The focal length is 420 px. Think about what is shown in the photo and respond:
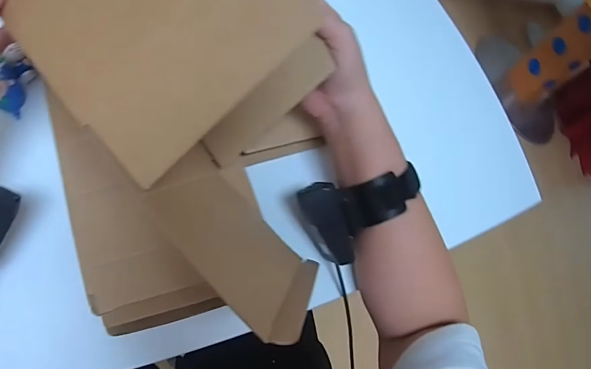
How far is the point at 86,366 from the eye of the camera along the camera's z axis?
0.294 m

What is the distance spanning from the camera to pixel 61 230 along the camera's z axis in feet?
1.043

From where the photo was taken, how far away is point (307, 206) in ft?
1.152

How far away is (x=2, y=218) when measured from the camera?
24.4 centimetres

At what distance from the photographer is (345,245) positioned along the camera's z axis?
13.95 inches

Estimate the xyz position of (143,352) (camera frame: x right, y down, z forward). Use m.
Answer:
(-0.124, 0.143, 0.315)

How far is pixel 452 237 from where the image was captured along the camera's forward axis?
0.454m

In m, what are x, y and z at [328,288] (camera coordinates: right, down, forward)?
(0.032, 0.093, 0.374)

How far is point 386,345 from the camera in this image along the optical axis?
380 mm

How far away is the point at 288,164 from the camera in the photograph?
0.397 m

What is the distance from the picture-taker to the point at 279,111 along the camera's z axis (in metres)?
0.320

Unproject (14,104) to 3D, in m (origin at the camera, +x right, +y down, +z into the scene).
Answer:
(-0.257, -0.085, 0.324)
